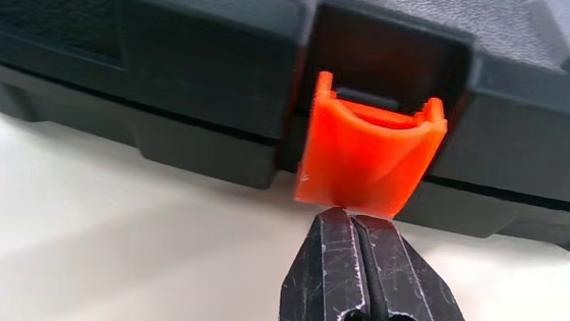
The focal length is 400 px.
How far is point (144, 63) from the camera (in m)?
0.082
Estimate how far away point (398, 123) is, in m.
0.083
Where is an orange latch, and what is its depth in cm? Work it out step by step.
Pixel: (369, 159)
Endpoints: (307, 134), (428, 164)
Apparent size = sqrt((428 - 307)**2 + (164 - 134)**2) = 125 px
Actual size ~ 2.6 cm
Distance = focal length * actual size / apparent size = 400 * 2.6 / 125 = 8.3 cm
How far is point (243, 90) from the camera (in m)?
0.084
